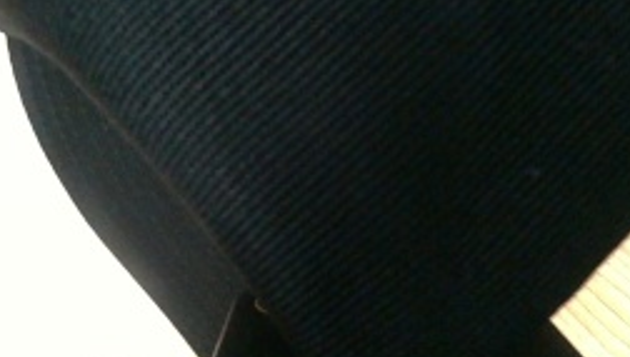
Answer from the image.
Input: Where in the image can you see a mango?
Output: not visible
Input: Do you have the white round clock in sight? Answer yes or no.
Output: no
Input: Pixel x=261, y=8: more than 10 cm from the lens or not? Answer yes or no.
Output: no
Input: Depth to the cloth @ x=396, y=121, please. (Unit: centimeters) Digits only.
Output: 6.3
